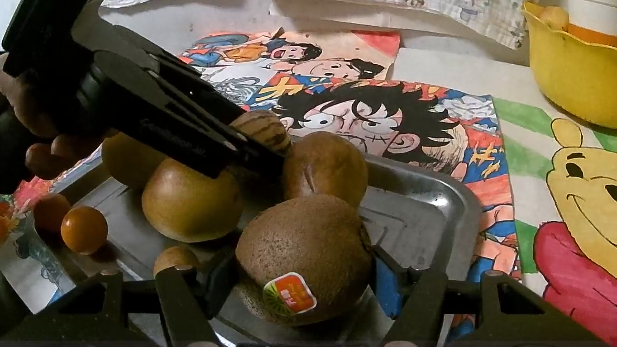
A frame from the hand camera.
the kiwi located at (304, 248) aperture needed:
5 cm.
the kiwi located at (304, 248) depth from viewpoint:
12 cm.
